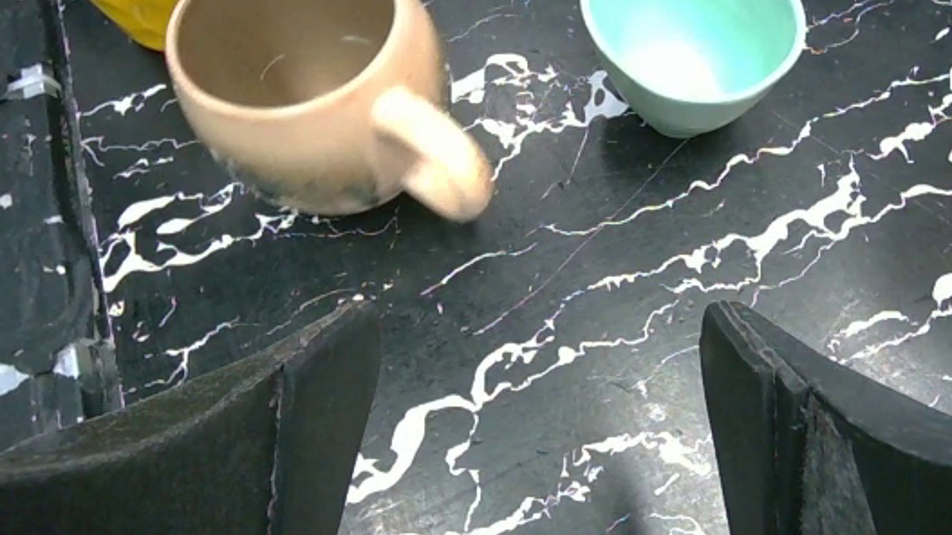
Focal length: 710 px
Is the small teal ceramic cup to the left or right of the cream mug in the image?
right

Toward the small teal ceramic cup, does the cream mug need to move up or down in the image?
up

